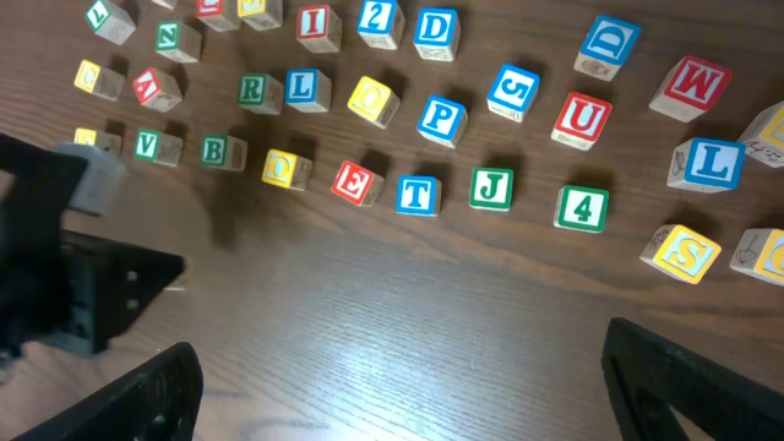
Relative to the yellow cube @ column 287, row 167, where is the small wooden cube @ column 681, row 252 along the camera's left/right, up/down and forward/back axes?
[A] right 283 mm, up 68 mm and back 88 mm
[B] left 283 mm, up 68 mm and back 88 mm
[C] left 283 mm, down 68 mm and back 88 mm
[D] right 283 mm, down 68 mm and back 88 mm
[D] right 283 mm, down 68 mm and back 88 mm
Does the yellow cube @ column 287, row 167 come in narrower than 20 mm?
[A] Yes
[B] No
[B] No
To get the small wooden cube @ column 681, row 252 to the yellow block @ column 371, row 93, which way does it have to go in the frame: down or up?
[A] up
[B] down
[A] up
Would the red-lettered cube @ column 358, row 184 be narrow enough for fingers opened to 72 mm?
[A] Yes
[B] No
[A] Yes
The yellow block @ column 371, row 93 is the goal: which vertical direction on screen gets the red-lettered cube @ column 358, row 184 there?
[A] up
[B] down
[A] up
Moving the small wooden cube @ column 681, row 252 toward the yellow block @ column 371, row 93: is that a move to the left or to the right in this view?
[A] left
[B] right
[A] left
